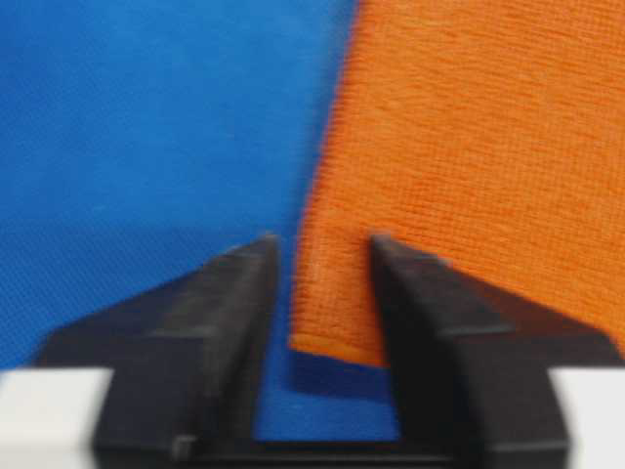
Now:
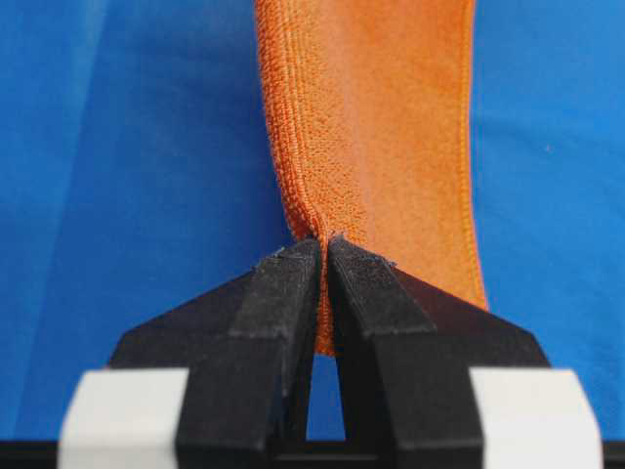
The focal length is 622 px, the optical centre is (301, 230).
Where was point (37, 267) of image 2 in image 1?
out of view
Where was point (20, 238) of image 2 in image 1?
out of view
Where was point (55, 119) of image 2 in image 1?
out of view
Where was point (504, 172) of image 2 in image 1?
out of view
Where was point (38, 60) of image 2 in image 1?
out of view
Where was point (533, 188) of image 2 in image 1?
out of view
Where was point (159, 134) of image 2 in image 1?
out of view
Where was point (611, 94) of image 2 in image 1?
out of view
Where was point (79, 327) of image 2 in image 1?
out of view
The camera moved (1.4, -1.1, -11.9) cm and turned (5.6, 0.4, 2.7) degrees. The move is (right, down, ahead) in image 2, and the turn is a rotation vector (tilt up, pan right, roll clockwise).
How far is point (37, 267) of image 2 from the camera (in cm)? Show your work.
Same point in image 1: out of view, so can't triangulate
Estimated depth ≈ 28.3 cm
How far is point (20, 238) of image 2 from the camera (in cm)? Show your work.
Same point in image 1: out of view, so can't triangulate
Estimated depth ≈ 28.6 cm
